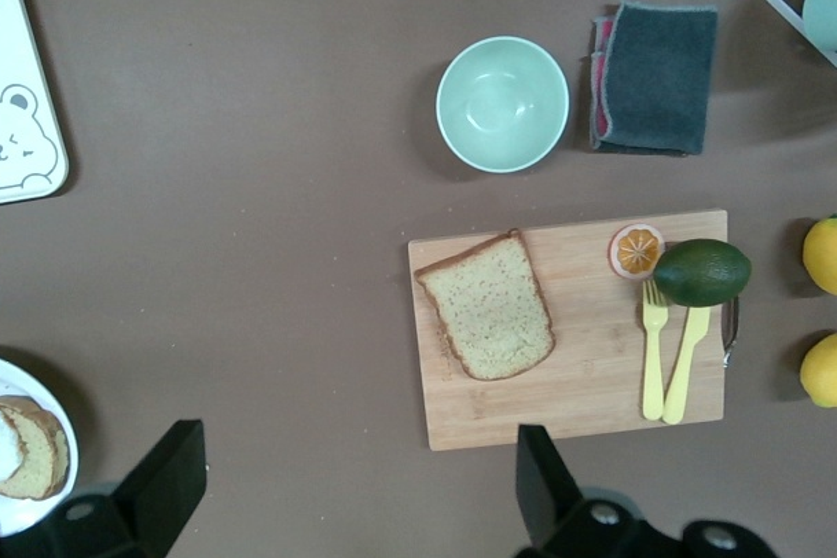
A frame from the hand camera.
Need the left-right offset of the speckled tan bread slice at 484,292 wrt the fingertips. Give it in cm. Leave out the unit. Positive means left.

-9.8

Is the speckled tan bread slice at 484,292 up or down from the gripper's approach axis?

down

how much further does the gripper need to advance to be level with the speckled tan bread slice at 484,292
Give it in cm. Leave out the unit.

36.6

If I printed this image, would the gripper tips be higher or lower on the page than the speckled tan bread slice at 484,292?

lower

